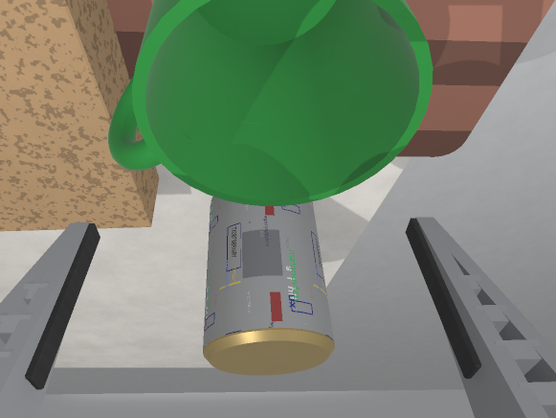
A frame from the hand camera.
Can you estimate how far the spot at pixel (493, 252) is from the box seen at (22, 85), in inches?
88.4 in
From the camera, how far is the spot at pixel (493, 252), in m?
2.026 m
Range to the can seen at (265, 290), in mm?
203 mm
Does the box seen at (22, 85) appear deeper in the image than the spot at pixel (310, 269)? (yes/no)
no
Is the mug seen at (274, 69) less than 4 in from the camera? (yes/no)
no
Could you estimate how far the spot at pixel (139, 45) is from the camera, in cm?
17.7 cm
